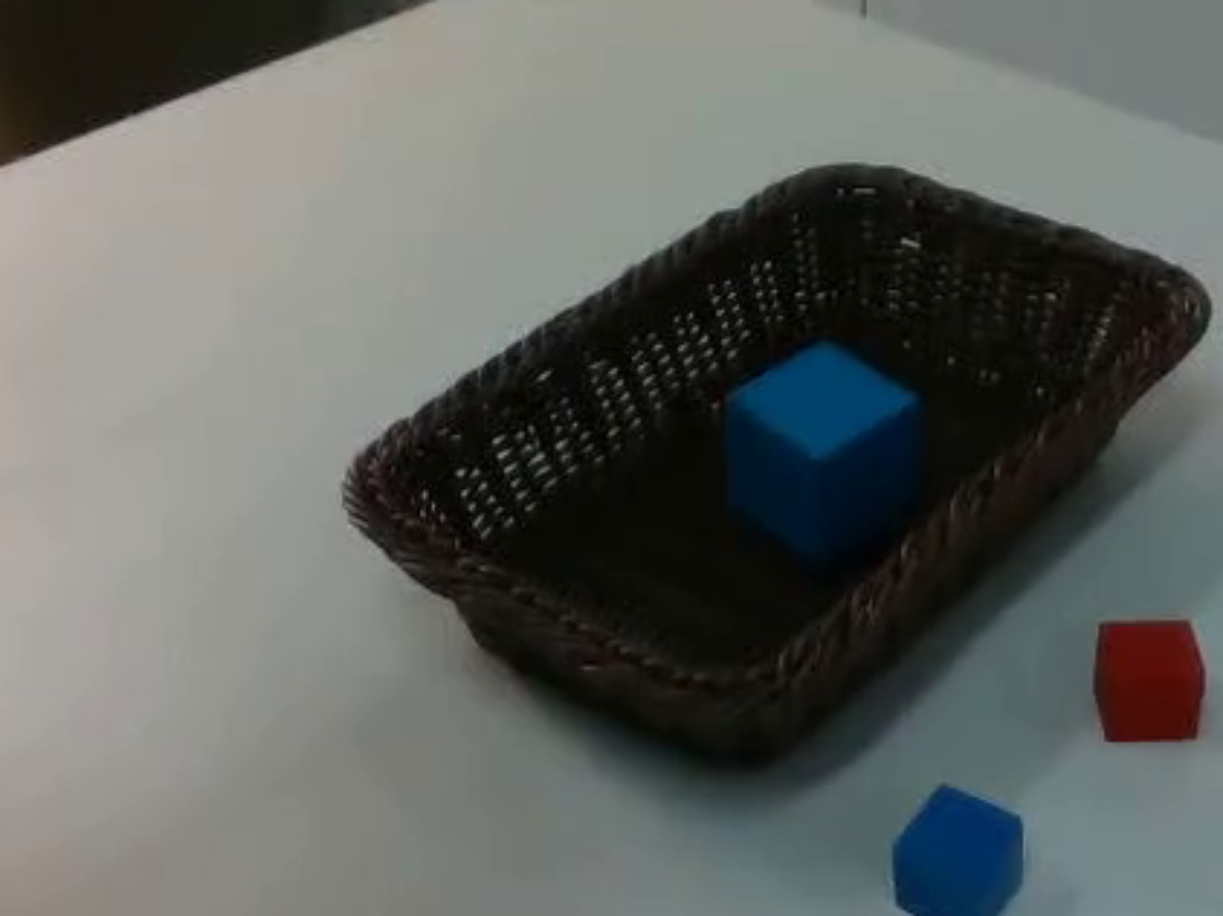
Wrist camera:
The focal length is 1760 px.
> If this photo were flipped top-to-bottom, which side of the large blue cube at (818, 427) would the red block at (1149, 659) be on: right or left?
right
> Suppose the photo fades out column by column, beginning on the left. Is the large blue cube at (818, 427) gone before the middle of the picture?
no
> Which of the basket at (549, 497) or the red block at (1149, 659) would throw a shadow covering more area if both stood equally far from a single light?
the basket
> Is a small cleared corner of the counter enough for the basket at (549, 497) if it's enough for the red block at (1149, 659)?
no
